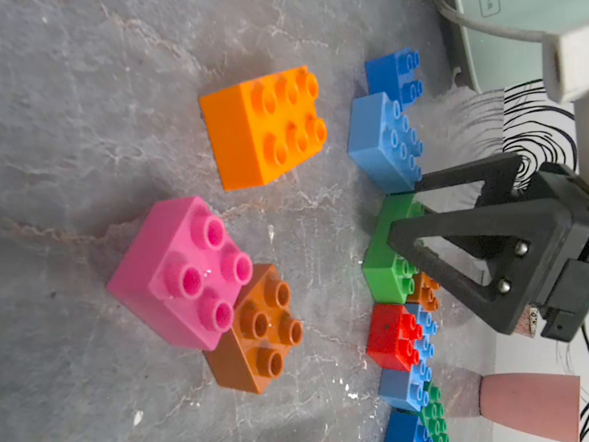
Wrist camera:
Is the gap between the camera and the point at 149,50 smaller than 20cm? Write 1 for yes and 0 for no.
1
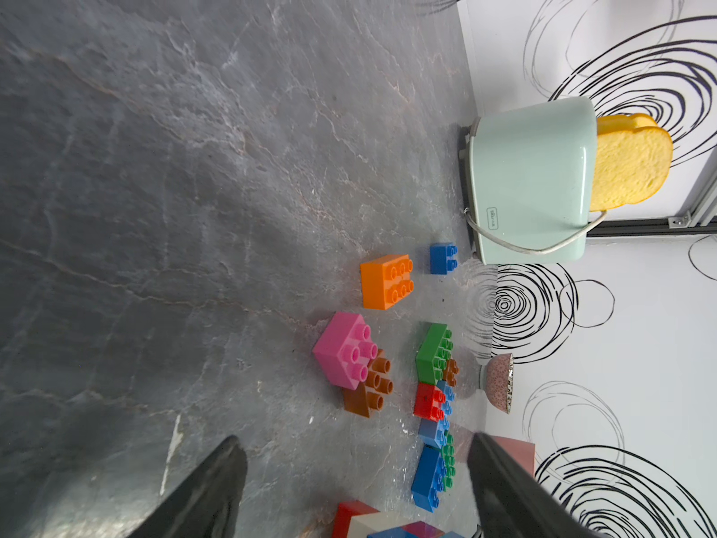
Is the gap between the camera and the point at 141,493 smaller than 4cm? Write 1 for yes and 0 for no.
0
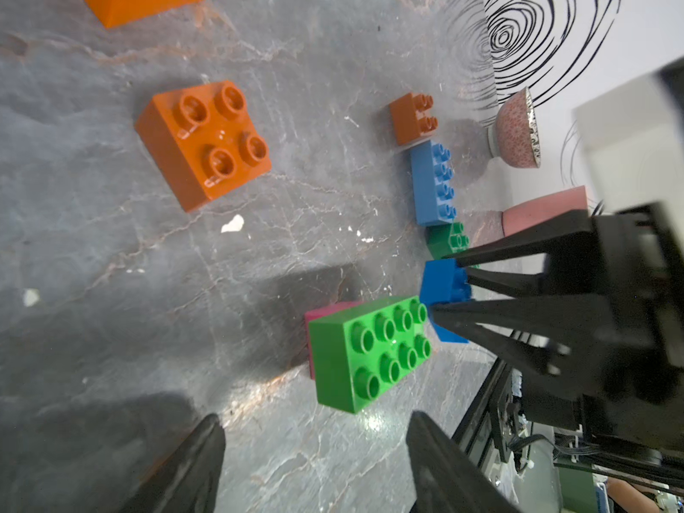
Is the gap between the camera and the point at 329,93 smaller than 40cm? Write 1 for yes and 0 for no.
1
